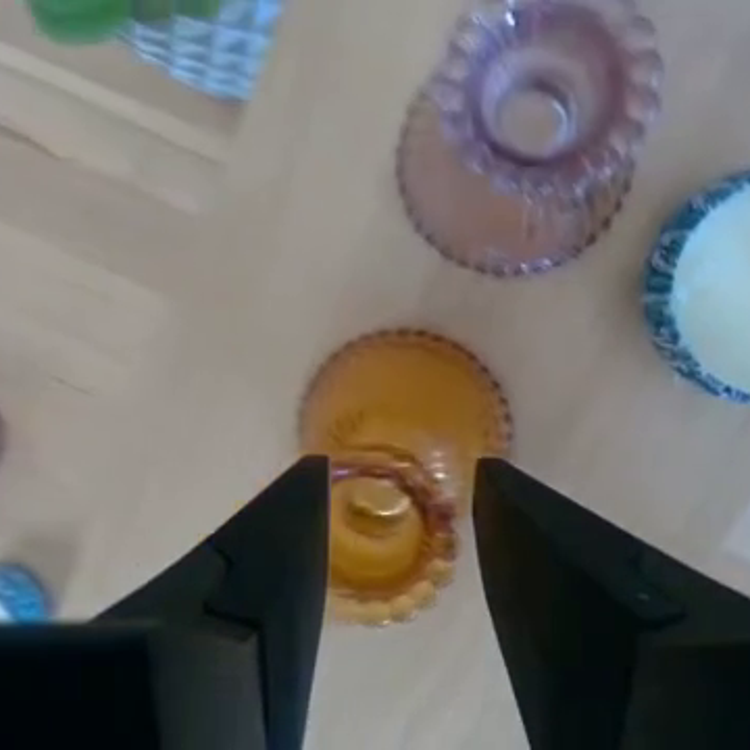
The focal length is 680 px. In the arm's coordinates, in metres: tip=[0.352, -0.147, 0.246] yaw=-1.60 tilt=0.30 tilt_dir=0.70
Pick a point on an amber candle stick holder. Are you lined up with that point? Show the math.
Amber candle stick holder: at (405, 409)
Going straight down, the gripper lands at: (448, 391)
Gap right in the picture ≈ -0.013 m
Gap up in the picture ≈ -0.005 m
Picture right, in the arm's axes = (cos(yaw), sin(yaw)) = (cos(-1.60), sin(-1.60)) = (-0.029, -1.000)
Picture up, in the arm's axes = (-sin(yaw), cos(yaw)) = (1.000, -0.029)
Move = gap right · picture right + gap up · picture up = -0.013 · (-0.029, -1.000) + (-0.005) · (1.000, -0.029) = (-0.005, 0.013) m
Target = tip + move = (0.352, -0.147) + (-0.005, 0.013) = (0.347, -0.134) m
Length of the move = √((-0.005)² + 0.013²) = 0.014 m
Lined up (within 0.02 m)? 0.014 < 0.02, so yes
